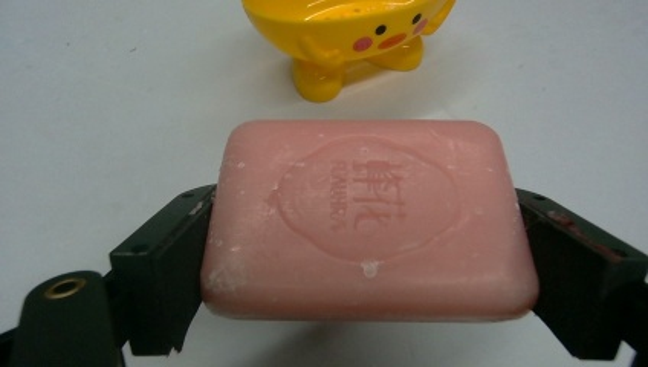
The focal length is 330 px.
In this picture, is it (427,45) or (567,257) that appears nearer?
(567,257)

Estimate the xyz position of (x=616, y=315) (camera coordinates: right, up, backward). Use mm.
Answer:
(56, -25, -63)

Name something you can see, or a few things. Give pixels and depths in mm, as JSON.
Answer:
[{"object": "dish", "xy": [347, 38], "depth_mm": 157}, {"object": "soap bar", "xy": [367, 219], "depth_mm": 76}]

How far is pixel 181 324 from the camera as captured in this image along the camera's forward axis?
70 mm

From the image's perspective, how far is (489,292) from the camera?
0.227 ft

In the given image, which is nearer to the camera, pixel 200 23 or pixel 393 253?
pixel 393 253

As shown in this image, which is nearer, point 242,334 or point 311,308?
point 311,308

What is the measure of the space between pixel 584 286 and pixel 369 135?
5.7cm

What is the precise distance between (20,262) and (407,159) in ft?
0.574

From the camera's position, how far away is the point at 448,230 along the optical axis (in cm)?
7.5

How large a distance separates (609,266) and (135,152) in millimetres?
197

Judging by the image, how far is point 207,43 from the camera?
22.3cm

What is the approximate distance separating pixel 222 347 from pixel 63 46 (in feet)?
0.730

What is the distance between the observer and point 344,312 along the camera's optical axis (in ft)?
0.230

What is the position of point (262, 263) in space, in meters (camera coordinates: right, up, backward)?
(-0.014, -0.017, -0.072)

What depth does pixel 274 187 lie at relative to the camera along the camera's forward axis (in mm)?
81

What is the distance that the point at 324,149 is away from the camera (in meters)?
0.086

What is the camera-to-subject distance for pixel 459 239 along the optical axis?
0.074 metres
